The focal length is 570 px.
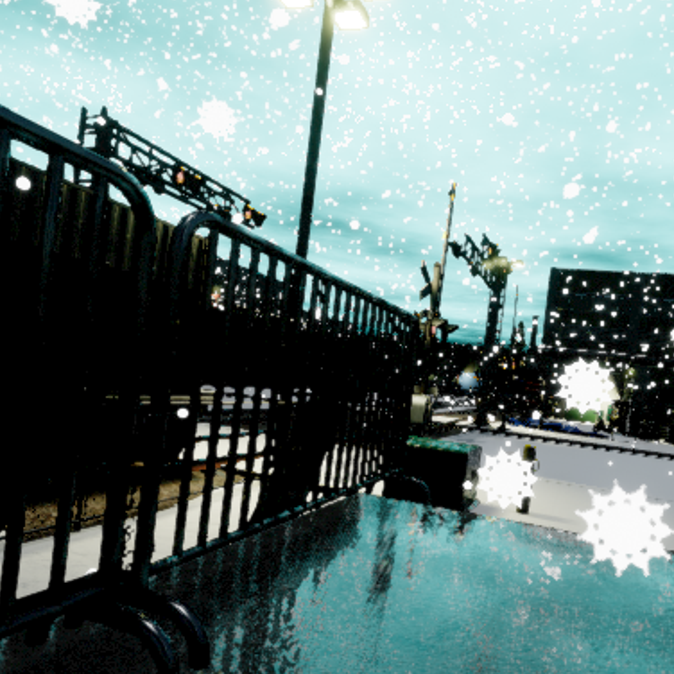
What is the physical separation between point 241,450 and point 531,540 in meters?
11.6

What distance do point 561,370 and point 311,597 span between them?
192 feet

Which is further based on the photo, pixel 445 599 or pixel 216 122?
pixel 216 122

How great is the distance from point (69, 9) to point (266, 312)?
1399 millimetres

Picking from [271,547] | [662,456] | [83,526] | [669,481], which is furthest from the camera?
[662,456]

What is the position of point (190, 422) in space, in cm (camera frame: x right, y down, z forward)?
(-34, 21, 140)

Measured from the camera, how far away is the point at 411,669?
123 centimetres

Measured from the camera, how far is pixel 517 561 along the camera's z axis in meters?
2.08

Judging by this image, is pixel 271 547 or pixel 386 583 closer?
pixel 386 583

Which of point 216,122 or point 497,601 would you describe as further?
point 216,122

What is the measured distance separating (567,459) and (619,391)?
122 ft

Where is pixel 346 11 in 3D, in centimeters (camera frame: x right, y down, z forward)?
(28, -680, 1277)

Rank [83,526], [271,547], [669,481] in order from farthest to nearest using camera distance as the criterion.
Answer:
[669,481] > [83,526] > [271,547]

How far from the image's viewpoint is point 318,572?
1804 millimetres

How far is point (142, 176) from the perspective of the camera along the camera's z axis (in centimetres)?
2139

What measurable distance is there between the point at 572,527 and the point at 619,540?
9296 mm

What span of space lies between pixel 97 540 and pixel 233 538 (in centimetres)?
594

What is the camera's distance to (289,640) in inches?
52.3

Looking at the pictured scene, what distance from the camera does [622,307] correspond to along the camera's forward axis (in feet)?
177

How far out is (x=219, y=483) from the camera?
33.8ft

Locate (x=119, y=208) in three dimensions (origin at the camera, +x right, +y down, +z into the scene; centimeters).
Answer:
(-302, -175, 865)

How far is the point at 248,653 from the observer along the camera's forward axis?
1259 millimetres

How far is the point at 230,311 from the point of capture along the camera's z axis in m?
1.50
